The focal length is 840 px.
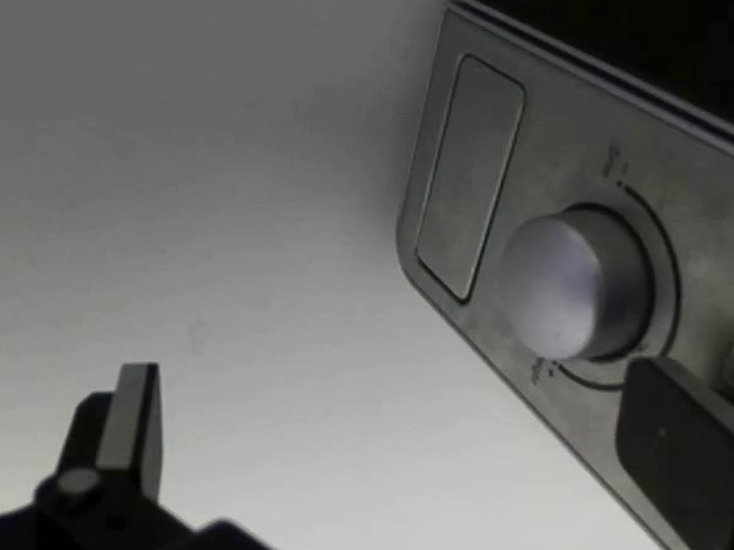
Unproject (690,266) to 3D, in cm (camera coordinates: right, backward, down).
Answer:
(5.8, -16.6, -0.1)

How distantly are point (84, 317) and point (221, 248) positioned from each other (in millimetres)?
45

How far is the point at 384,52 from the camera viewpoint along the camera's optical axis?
0.23m

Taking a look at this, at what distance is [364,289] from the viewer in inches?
10.96

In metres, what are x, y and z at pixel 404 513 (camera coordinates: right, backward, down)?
(0.014, -0.354, 0.098)

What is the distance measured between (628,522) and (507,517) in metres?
0.08

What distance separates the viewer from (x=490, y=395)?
13.25 inches

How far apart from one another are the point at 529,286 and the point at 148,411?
0.09 metres

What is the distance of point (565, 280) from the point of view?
0.584 ft

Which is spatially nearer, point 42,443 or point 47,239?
point 47,239

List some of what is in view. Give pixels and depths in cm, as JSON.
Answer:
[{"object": "round knob", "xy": [560, 290], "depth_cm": 18.0}, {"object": "large rectangular button", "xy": [470, 179], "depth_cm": 22.0}]

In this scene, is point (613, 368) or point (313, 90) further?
point (313, 90)

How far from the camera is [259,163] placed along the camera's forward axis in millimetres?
235

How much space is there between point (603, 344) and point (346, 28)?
0.348ft

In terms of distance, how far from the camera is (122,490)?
4.26 inches

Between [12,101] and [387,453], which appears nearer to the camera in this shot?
[12,101]

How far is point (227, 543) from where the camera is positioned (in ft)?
0.31

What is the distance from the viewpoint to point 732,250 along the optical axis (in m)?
0.16
